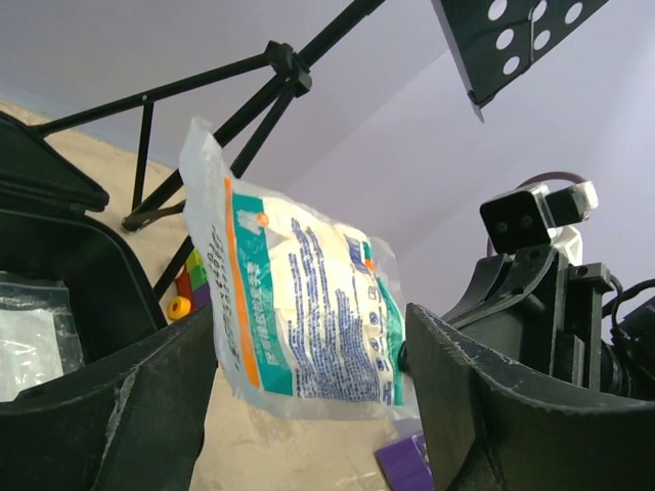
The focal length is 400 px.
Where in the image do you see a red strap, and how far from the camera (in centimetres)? Not in view
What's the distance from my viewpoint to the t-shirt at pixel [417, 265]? Not in view
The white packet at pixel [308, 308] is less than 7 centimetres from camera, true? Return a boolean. False
